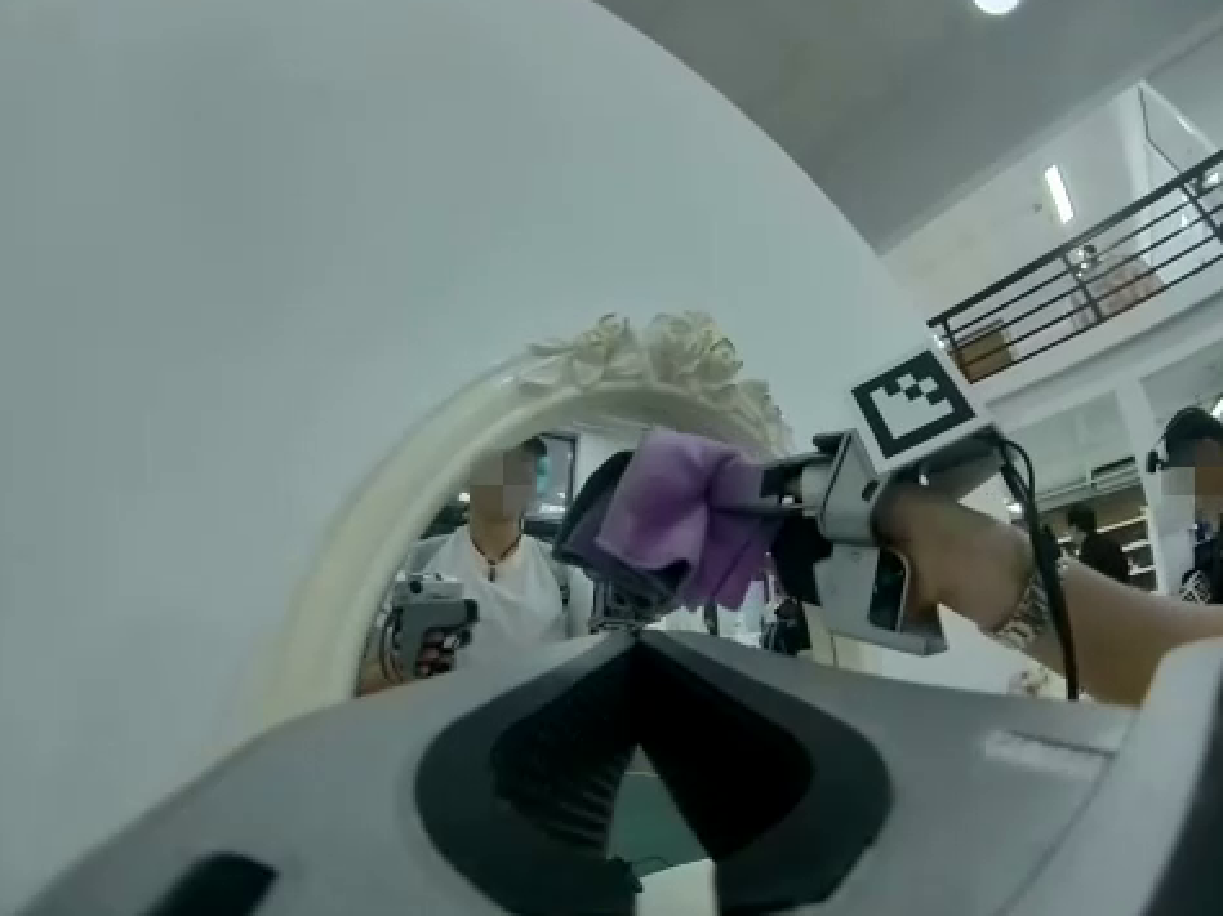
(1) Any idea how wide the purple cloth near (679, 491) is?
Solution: 117 mm
